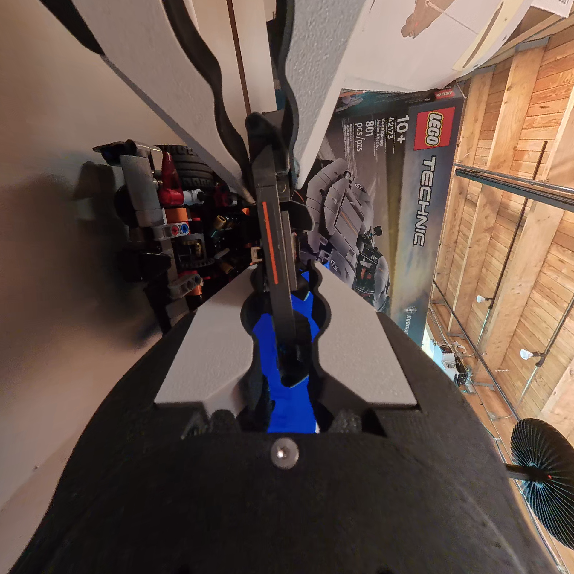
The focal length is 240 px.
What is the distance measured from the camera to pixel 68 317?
11.6cm

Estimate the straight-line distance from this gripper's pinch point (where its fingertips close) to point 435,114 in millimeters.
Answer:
294

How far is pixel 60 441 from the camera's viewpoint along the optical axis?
11.3 cm

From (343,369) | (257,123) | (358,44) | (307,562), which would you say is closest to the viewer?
(307,562)

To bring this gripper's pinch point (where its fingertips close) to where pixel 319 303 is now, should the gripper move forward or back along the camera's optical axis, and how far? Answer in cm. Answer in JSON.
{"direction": "back", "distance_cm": 4.9}

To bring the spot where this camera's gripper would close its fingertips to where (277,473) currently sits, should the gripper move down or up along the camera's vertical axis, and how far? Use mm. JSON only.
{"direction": "down", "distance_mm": 51}

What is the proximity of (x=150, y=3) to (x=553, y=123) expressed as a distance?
4.543 metres

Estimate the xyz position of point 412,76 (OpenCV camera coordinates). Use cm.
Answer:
(12.1, -20.4, 23.4)

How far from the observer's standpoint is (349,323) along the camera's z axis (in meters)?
0.088

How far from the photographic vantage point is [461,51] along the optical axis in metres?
0.234

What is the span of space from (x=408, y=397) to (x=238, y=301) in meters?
0.067

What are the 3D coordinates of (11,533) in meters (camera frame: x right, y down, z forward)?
(-0.110, 0.098, 0.096)

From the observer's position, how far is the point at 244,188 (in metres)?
0.100

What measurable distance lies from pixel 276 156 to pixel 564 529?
5.081 feet

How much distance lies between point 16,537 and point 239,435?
129 millimetres

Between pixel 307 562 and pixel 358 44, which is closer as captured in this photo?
pixel 307 562

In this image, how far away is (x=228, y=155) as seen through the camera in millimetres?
83

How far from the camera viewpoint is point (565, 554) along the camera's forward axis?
7.923 ft

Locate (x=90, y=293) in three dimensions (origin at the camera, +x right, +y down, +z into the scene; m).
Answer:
(-0.103, 0.003, 0.126)

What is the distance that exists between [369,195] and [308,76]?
0.310 meters

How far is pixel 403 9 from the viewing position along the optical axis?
6.91 inches

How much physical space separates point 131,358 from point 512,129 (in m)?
5.031

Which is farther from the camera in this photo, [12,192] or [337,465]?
[12,192]

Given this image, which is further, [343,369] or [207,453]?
[343,369]

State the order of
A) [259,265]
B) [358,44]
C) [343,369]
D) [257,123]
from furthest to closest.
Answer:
1. [358,44]
2. [259,265]
3. [257,123]
4. [343,369]

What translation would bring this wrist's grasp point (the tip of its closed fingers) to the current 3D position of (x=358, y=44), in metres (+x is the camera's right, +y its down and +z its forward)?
(0.054, -0.168, 0.029)

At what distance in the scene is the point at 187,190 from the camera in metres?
0.142
